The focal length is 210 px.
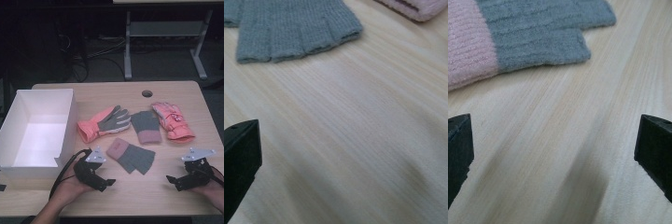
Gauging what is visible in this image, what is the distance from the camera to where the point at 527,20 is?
0.507 ft

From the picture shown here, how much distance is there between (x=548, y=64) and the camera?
150 mm

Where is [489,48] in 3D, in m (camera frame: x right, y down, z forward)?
(-0.046, -0.042, 0.134)

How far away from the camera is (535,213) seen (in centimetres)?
10.9

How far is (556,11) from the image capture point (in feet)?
0.553

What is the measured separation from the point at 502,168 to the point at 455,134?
48mm

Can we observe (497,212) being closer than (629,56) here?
Yes

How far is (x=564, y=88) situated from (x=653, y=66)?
7.2cm

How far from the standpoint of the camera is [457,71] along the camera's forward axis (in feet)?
0.406

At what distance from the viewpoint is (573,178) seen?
11.9 centimetres

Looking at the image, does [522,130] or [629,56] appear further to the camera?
[629,56]

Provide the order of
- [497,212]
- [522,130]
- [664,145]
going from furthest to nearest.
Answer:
[522,130], [497,212], [664,145]

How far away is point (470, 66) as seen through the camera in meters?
0.127

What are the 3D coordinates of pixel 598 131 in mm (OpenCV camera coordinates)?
(24, 12, 134)

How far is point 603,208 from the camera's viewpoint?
0.115 m

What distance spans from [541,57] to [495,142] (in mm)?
64

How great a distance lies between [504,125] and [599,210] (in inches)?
2.81

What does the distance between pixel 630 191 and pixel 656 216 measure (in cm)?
1.7

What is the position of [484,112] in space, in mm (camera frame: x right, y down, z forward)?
(-47, 0, 127)

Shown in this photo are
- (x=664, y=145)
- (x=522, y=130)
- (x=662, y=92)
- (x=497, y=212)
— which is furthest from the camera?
(x=662, y=92)

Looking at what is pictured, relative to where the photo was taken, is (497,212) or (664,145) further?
(497,212)

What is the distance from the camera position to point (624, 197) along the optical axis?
120mm

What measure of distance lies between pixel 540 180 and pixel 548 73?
0.072 metres
